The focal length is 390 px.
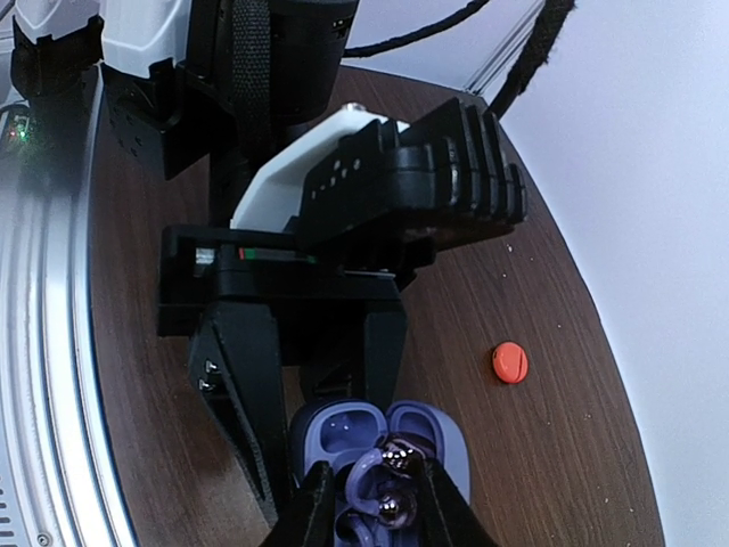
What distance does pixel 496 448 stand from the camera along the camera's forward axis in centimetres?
38.3

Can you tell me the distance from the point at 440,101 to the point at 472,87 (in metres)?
0.197

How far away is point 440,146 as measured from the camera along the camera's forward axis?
6.6 centimetres

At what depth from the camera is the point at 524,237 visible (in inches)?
22.82

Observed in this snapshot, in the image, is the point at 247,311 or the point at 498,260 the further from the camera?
the point at 498,260

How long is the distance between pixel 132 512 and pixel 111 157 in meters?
0.333

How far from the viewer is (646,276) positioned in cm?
53.7

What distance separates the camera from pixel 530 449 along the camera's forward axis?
0.402 m

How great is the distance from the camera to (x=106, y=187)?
1.027 feet

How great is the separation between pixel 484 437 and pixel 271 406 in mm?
345

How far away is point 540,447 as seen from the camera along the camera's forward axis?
41.1 cm

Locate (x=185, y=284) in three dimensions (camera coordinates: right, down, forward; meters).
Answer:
(-0.064, 0.005, 0.123)

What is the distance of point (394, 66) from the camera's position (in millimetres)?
675

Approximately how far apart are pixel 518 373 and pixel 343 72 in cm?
51.1

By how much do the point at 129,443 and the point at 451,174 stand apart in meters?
0.303

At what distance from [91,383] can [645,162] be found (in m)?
0.783

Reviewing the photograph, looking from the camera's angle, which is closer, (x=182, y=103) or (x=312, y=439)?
(x=312, y=439)

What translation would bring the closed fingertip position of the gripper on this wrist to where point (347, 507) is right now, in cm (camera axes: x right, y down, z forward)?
(-0.8, 1.2, 0.3)

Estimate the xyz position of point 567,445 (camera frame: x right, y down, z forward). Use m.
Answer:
(0.263, 0.231, 0.432)

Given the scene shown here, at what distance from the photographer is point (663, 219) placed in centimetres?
50.3

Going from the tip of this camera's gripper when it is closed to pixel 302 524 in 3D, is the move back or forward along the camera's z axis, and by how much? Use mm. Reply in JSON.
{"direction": "back", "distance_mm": 30}

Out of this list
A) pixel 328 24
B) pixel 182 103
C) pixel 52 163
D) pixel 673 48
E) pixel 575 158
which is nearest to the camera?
pixel 328 24

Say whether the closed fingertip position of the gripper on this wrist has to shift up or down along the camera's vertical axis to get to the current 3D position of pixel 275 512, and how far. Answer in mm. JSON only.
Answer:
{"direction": "down", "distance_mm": 21}

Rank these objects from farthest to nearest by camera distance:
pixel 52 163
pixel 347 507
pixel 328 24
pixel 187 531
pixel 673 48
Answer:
1. pixel 673 48
2. pixel 52 163
3. pixel 187 531
4. pixel 328 24
5. pixel 347 507

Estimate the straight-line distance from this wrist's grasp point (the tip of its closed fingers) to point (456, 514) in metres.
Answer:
0.032

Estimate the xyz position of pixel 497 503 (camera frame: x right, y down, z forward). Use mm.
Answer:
(138, 251, 352)
